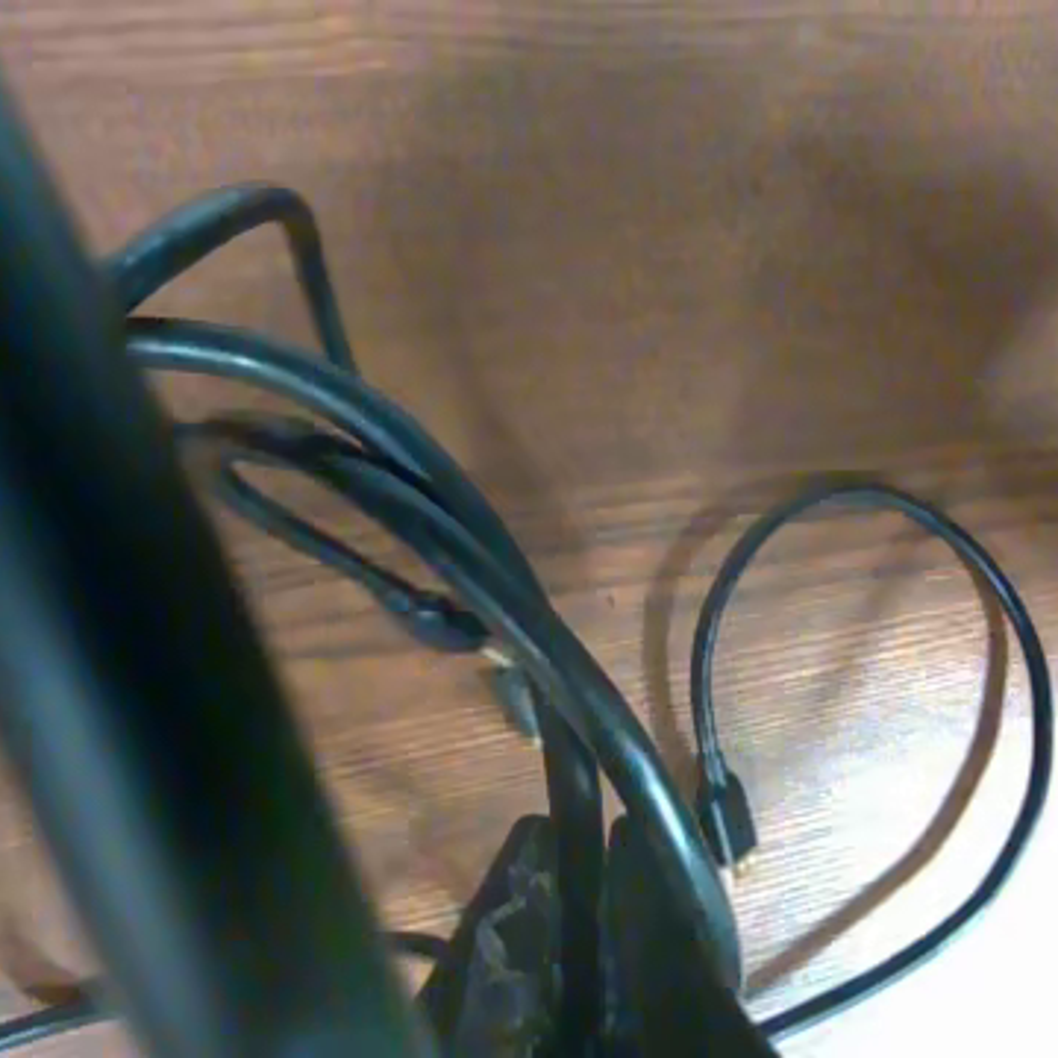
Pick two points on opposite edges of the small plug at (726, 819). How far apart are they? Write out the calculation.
Actual size ~ 2.4 cm
Edge pixels: (717, 783), (739, 871)
Size in the image = sqrt((739 - 717)**2 + (871 - 783)**2) = 91 px
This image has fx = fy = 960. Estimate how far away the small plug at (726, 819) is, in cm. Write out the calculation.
Depth = focal length * actual size / size in the image = 960 * 2.4 / 91 = 25.3 cm
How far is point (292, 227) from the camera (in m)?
0.257
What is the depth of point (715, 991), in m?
0.062
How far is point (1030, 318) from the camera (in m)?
0.311
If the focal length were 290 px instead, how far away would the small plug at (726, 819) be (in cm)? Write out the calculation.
Depth = focal length * actual size / size in the image = 290 * 2.4 / 91 = 7.6 cm
